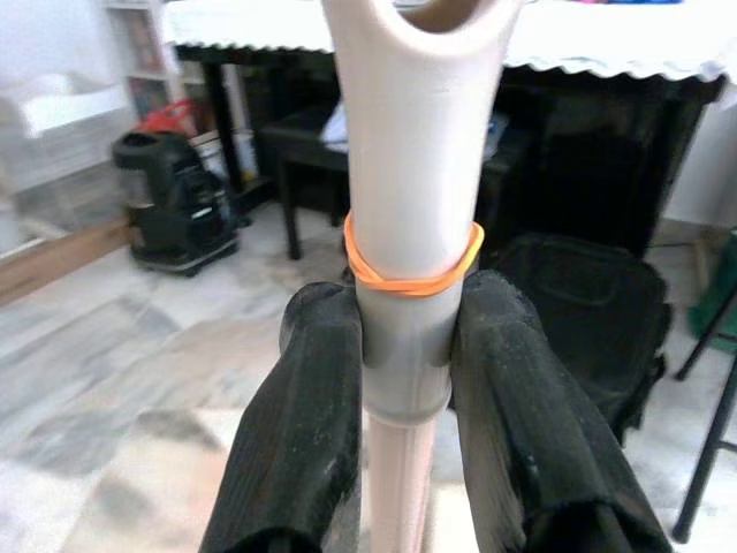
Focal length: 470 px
From the lens, the point at 165,413 is about 105.2 cm away.
Relative to the camera, the point at 210,384 is deeper than the point at 426,448 by 99.8 cm.
The actual distance between the point at 426,448 and the point at 507,371 is close to 6.3 cm.
Straight-line distance, the point at 678,129 to the point at 157,500: 131.8 cm.
Looking through the camera, the point at 157,500 is about 88.8 cm away.
Relative to the camera, the point at 507,371 sits at a depth of 6.5 cm.
Comparing the point at 678,129 and the point at 103,330, the more distant object is the point at 103,330.
The point at 103,330 lies at a distance from the point at 165,413 of about 39.6 cm.
